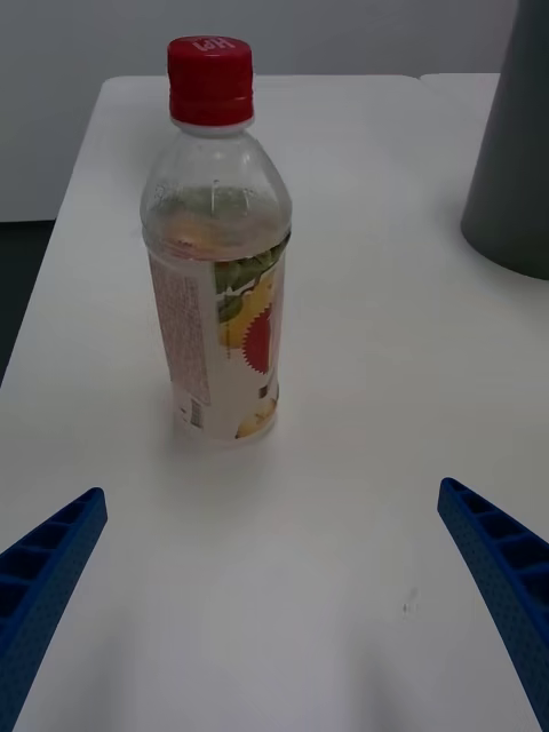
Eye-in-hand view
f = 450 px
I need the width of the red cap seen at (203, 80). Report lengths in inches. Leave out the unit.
1.1
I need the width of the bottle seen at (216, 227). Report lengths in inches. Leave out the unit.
2.4
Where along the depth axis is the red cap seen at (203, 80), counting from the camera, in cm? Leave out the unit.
15.1
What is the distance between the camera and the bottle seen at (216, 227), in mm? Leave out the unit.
178
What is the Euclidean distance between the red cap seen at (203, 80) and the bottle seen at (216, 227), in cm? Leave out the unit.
5.0
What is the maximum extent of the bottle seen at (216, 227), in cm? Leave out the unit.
20.3
